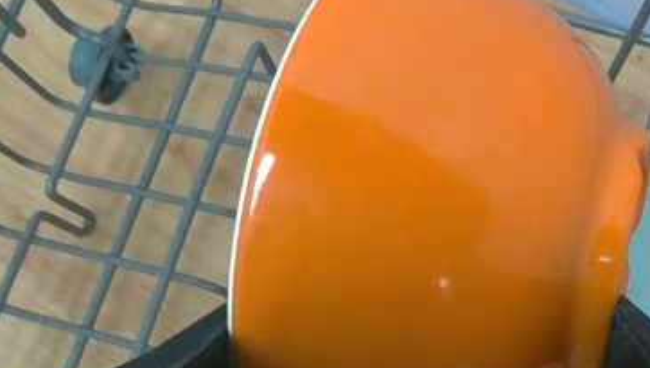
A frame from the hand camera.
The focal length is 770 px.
Query: How much distance lies between the spot at column 544, row 31 and the spot at column 647, row 58, point to point in centimeters? Just the number.
Result: 27.1
Query: How much distance lies between the spot at column 297, row 43 and the spot at column 83, row 313, point to point in centimeters? Just the number.
Result: 27.5
Query: How much distance lies between the spot at column 331, row 17 and the spot at column 564, row 196, point to point in centimeters? Just the number.
Result: 4.7
Query: More than 30 cm between the camera and the spot at column 564, row 196?
Result: no
